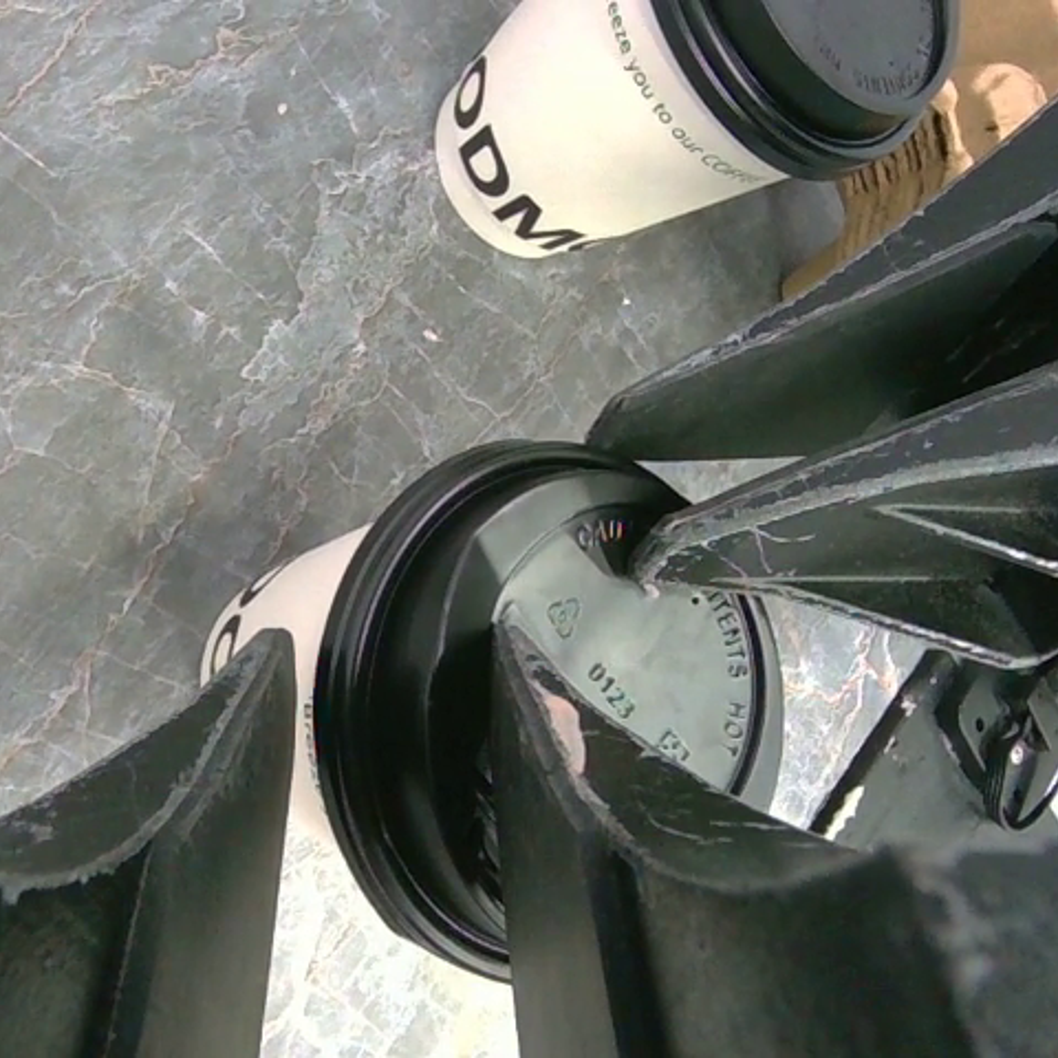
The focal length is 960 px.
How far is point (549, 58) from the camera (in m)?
0.23
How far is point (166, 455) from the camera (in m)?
0.24
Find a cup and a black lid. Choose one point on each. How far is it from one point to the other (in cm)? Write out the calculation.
Cup: pixel (633, 109), depth ≈ 21.3 cm
Black lid: pixel (814, 71), depth ≈ 18.7 cm
Gap in the image plane ≈ 3.0 cm
Depth gap = 21.3 - 18.7 = 2.6 cm
Straight-line distance = √(gap in the image plane² + depth gap²) = √(3.0² + 2.6²) = 4.0 cm
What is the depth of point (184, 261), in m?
0.25
